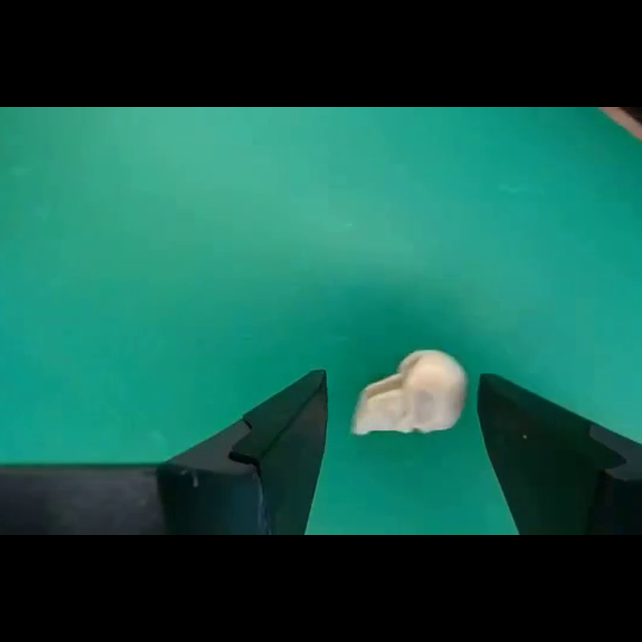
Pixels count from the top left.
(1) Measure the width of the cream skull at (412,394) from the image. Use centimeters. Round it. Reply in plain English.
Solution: Maybe 3 centimetres.
